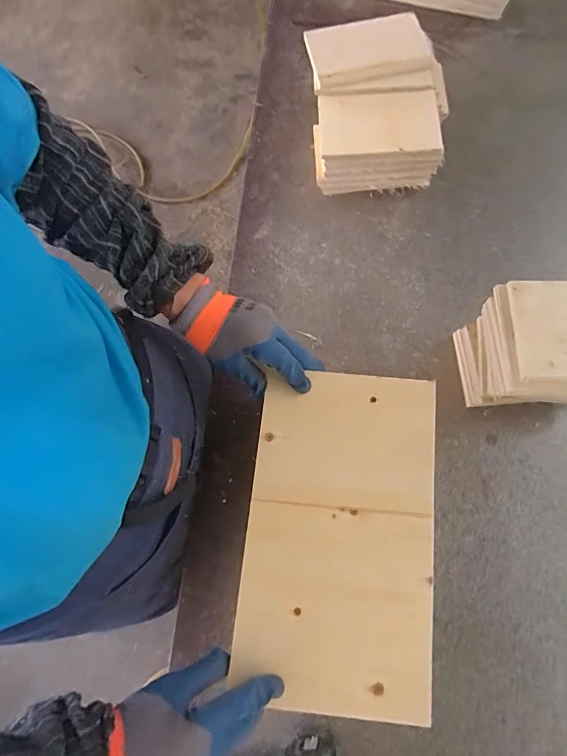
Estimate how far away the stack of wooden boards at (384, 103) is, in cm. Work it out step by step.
Endpoints: (377, 18), (378, 191)
Real size ≈ 28.7 cm
Size in the image = √((378 − 377)² + (191 − 18)²) = 173 px
Focal length ≈ 400 px
Depth = focal length × real size ÷ size in the image = 400 × 28.7 ÷ 173 = 66.4 cm
